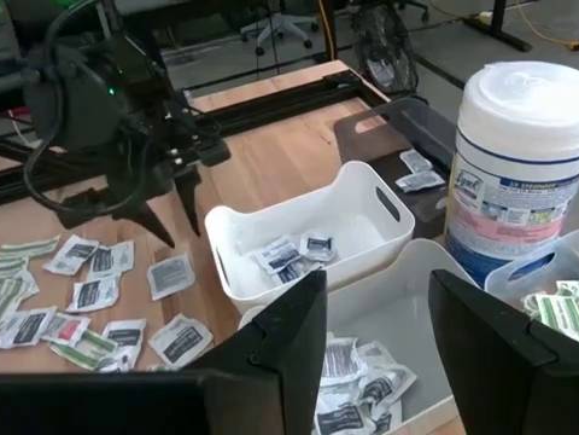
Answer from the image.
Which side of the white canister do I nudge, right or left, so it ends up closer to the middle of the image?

right

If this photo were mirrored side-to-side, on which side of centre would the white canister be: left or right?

left

